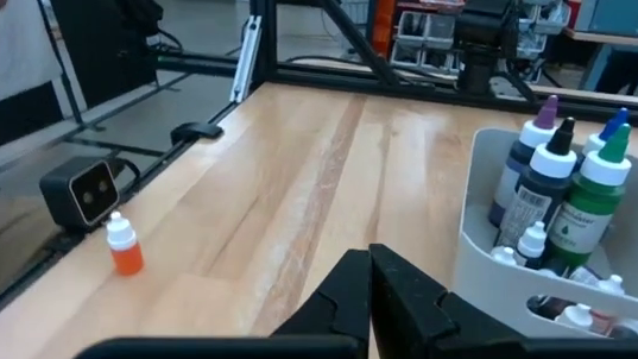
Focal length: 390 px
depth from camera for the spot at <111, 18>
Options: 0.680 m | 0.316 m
0.680 m
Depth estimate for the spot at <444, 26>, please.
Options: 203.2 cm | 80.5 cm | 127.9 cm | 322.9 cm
203.2 cm
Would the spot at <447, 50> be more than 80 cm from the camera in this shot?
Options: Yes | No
Yes
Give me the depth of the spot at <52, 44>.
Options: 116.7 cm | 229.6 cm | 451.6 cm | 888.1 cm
229.6 cm
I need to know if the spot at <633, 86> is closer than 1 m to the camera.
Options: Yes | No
No
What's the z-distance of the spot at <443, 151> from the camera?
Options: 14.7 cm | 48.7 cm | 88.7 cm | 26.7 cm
48.7 cm
